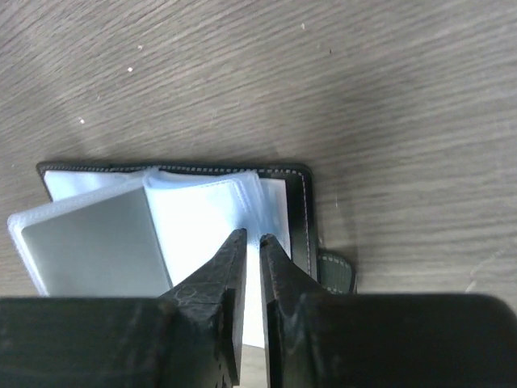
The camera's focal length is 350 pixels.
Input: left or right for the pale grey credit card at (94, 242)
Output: Left, judging by the image.
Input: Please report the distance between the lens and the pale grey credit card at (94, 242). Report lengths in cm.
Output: 15.2 cm from the camera.
